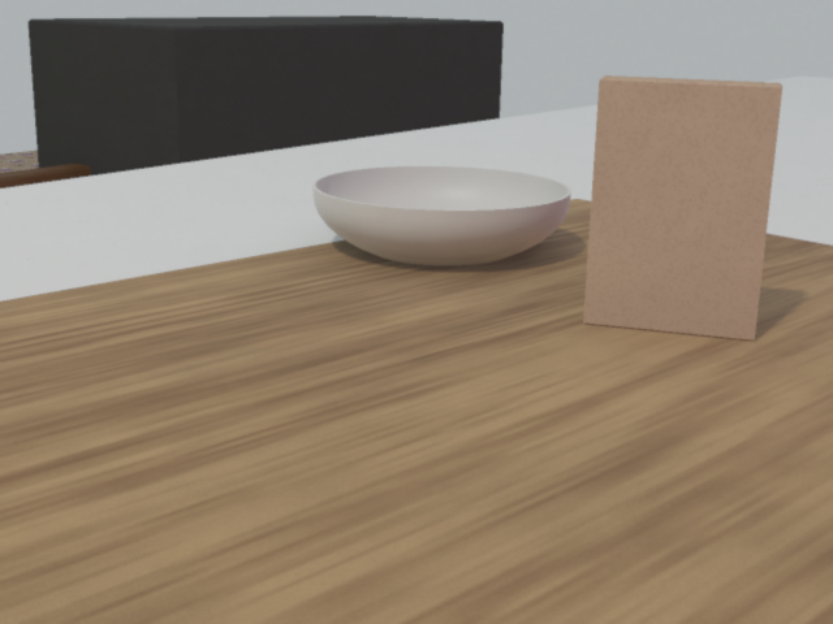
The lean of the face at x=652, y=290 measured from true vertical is 0°.
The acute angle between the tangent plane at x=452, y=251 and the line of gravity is 50°.
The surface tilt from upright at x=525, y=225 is 16°.
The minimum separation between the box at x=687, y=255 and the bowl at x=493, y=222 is 5.8 cm.
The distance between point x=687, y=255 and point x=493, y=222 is 9.2 cm.
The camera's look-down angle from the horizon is 16°.
